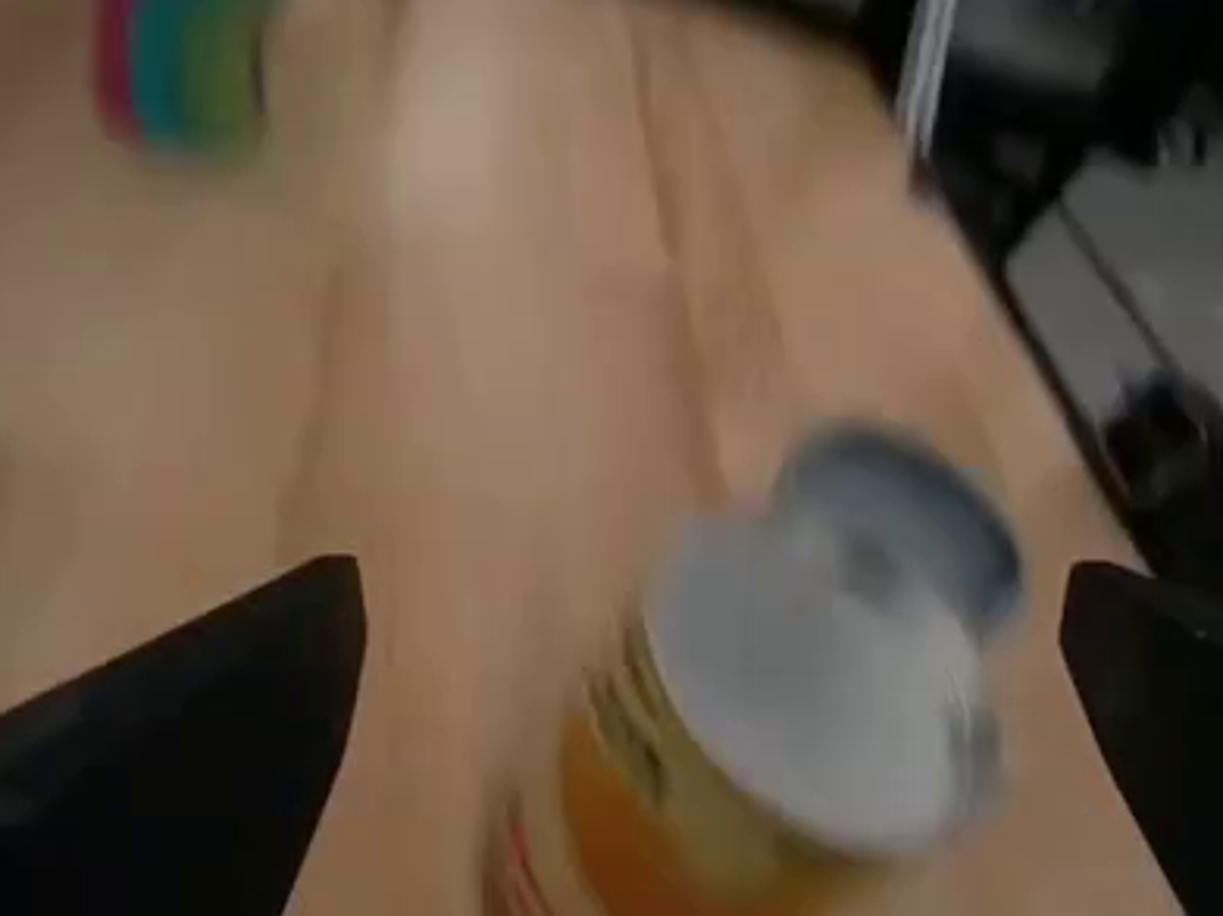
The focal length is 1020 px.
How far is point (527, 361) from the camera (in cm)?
35.1
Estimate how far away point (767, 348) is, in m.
0.42
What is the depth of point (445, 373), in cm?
32.9
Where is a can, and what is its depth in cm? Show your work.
Position in the image: (774, 751)
Opposite edges: (645, 596), (865, 884)
Apparent size = sqrt((865 - 645)^2 + (884 - 596)^2) = 362 px
Real size: about 5.6 cm
Depth = focal length * real size / apparent size = 1020 * 5.6 / 362 = 15.8 cm
